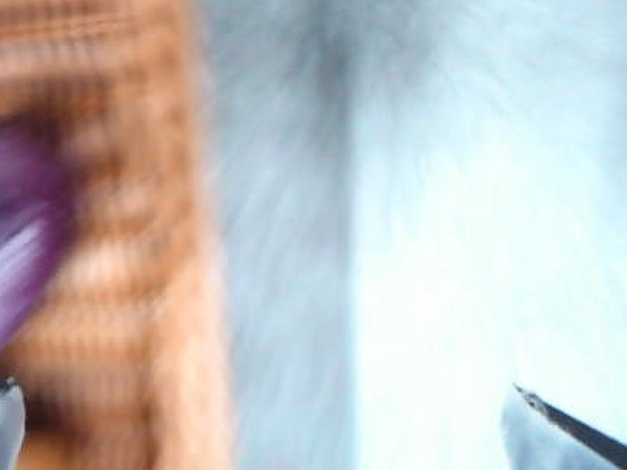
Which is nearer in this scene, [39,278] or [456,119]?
[39,278]

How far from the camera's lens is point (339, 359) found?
0.706 ft

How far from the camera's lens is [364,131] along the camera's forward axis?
196 mm

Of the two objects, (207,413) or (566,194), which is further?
(207,413)

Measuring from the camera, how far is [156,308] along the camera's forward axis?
0.215m

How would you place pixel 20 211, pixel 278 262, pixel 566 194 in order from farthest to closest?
pixel 278 262
pixel 566 194
pixel 20 211

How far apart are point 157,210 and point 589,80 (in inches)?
4.84

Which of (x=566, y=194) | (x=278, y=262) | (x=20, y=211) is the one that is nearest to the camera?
(x=20, y=211)

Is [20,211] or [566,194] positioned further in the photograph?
[566,194]

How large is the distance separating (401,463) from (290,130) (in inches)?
4.33

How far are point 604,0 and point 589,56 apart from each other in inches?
0.52

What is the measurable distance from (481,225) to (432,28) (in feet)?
0.179

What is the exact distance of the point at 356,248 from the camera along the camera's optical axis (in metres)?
0.205

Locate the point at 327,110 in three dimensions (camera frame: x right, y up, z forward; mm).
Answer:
(4, 35, 196)

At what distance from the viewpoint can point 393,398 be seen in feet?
0.706

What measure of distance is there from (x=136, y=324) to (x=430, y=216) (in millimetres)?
98

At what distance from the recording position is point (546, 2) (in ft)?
0.588

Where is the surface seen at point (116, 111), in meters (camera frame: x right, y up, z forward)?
(-0.056, 0.035, 0.198)

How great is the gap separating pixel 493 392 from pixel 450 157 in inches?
2.80

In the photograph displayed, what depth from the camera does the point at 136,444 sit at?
0.230 meters

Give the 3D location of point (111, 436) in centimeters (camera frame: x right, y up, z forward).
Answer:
(-6.8, -6.9, 23.0)

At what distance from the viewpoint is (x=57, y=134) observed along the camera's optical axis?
20.1 centimetres

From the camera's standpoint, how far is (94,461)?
9.14 inches
